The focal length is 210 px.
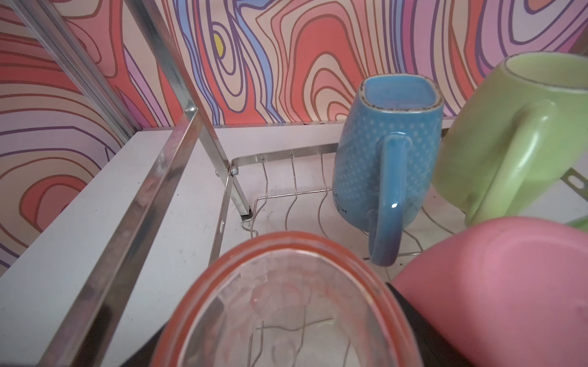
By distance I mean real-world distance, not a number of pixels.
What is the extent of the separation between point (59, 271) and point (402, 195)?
394mm

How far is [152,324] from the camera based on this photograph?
0.679ft

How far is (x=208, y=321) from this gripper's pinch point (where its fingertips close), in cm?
4.0

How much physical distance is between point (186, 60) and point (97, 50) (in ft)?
0.546

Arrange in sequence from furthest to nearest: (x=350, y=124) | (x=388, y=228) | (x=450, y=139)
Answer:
(x=450, y=139), (x=350, y=124), (x=388, y=228)

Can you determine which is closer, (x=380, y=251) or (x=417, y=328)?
(x=417, y=328)

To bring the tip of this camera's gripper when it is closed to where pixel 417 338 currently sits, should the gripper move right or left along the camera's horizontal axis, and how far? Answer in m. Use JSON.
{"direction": "right", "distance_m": 0.039}

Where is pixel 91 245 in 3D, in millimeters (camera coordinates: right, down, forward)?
(-274, 81, 275)

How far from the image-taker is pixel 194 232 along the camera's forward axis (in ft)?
0.884

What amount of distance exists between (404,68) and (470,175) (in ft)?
0.861

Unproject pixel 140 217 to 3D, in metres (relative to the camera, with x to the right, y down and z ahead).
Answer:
(-0.074, 0.017, 0.098)

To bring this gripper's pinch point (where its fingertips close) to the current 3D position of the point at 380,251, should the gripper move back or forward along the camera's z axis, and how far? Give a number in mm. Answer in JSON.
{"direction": "forward", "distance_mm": 38}

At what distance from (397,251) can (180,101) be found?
0.612 ft

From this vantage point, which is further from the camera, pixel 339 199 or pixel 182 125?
pixel 339 199

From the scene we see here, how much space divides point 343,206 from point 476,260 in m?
0.117

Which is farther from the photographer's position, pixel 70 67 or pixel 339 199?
pixel 70 67

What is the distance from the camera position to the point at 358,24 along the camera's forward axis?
0.318 metres

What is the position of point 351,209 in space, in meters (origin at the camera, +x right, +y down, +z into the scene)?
(0.047, 0.023, 0.174)

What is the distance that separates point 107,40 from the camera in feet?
1.204

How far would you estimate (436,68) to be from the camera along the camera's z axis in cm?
34.7

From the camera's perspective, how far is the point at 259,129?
40.6cm

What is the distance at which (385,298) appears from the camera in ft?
0.212

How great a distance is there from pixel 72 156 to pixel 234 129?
30.1 centimetres

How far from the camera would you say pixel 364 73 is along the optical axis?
14.28 inches

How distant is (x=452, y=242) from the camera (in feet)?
0.242

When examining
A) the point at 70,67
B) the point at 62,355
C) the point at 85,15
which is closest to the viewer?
the point at 62,355

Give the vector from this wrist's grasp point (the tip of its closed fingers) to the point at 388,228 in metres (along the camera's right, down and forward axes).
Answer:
(0.058, -0.023, 0.033)
